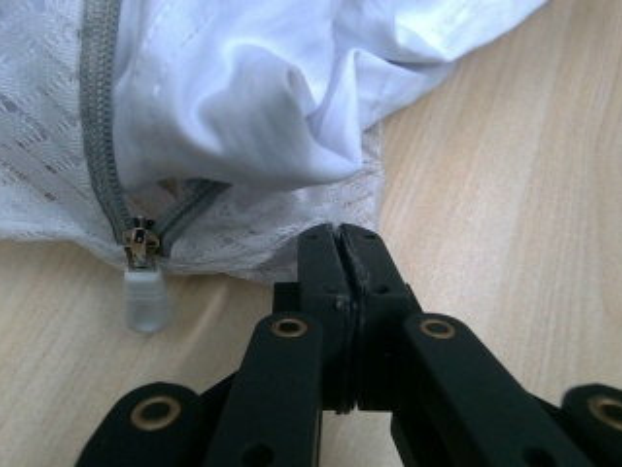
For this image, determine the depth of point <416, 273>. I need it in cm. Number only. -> 12.4
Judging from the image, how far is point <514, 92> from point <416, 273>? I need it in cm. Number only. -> 8.0
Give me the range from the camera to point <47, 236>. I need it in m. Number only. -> 0.100
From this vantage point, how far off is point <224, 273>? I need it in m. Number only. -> 0.107
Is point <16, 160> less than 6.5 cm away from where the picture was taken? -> Nope
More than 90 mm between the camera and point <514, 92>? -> Yep
